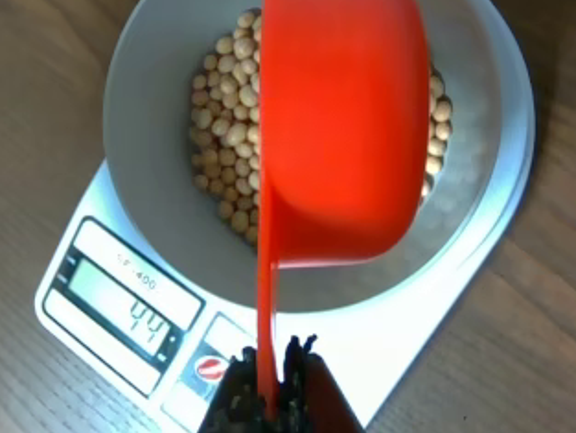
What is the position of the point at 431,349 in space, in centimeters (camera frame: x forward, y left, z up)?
(25.0, -5.8, -5.4)

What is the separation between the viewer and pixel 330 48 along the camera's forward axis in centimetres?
9.4

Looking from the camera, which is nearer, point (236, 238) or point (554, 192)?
point (236, 238)

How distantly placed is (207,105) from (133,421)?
6.22 inches

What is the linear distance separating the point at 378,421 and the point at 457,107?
13.8 cm

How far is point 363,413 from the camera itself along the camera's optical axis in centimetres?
23.7

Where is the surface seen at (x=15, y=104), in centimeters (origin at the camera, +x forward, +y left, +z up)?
(29.3, 13.8, 5.7)

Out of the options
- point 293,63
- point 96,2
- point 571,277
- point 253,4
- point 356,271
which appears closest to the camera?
point 293,63

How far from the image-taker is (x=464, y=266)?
0.737 feet

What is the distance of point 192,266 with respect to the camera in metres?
0.19

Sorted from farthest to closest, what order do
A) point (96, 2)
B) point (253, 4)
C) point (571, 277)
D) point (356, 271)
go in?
point (96, 2), point (571, 277), point (253, 4), point (356, 271)

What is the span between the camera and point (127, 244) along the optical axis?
0.26 meters

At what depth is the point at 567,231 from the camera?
0.24 metres

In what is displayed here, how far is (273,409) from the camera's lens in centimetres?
7.9

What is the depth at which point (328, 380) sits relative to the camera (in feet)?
0.27

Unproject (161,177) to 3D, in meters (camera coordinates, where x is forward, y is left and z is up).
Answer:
(0.205, 0.044, 0.014)

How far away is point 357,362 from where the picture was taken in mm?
235

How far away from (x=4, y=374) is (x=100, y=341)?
0.07 meters

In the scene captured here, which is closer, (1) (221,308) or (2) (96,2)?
(1) (221,308)

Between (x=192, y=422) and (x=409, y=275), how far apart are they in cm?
13.9

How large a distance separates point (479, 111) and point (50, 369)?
236 mm

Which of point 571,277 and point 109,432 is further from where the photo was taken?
point 109,432

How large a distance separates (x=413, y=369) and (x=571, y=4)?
0.518ft
